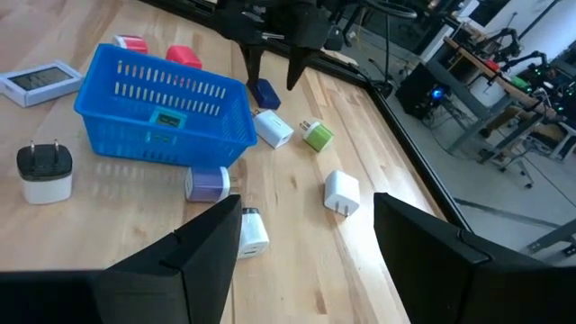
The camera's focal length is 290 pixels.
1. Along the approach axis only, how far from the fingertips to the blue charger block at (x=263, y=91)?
0.366 metres
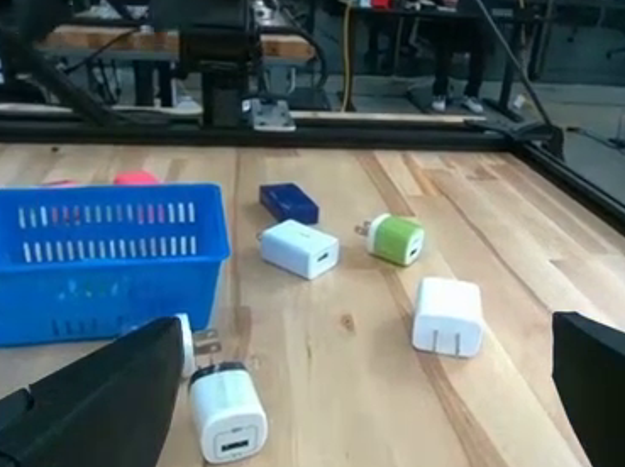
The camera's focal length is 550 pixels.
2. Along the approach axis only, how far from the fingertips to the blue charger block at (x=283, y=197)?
0.379 metres
